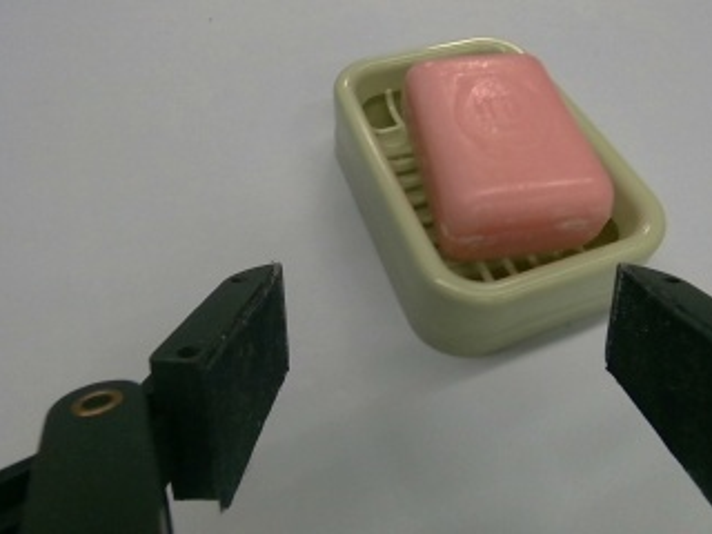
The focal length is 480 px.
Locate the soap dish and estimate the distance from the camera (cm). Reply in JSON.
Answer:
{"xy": [503, 301], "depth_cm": 13.6}

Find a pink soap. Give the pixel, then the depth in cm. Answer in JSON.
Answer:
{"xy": [503, 156], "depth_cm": 14.3}

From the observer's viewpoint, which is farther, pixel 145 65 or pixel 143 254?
pixel 145 65

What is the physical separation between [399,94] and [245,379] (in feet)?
0.52

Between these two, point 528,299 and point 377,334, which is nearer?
point 528,299

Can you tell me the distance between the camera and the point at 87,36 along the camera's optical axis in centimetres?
27.2

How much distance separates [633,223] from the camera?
0.15m

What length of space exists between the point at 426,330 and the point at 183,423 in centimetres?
9.8

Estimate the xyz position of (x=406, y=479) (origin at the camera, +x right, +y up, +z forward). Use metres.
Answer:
(0.015, -0.061, 0.138)

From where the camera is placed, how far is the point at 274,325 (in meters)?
0.09

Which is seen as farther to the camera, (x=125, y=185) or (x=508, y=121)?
(x=125, y=185)

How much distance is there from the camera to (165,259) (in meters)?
0.19

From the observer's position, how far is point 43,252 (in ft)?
0.63

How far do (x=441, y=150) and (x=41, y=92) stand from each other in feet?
0.69

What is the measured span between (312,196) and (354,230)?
0.082ft

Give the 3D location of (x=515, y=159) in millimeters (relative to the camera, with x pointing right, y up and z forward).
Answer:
(48, 33, 142)

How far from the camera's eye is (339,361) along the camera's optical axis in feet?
0.53

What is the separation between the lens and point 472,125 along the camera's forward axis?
15.0 centimetres

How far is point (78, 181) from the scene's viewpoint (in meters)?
0.21
